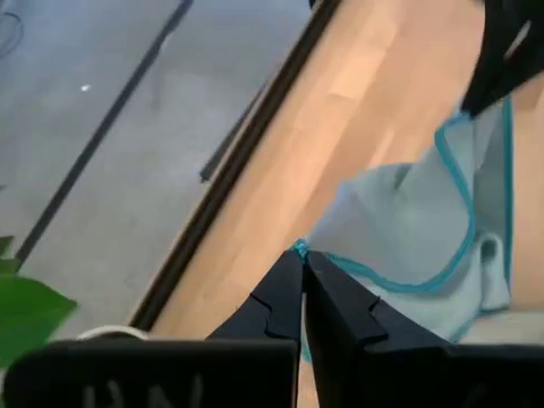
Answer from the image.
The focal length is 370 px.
closer to viewer the spot at pixel (108,142) vs the spot at pixel (288,102) ... spot at pixel (288,102)
the spot at pixel (85,50) depth estimate (centimetres) ... 197
direct distance the spot at pixel (108,142)–the spot at pixel (288,102) (centimetres) ... 142
the spot at pixel (388,127) depth value (centimetres) ... 46
more remote of the spot at pixel (105,212) and the spot at pixel (251,256) ... spot at pixel (105,212)
viewer distance to the spot at pixel (289,118) (centimetres) ... 50
Euclidean distance the spot at pixel (251,256) to the spot at pixel (85,50) (centimetres) ... 202
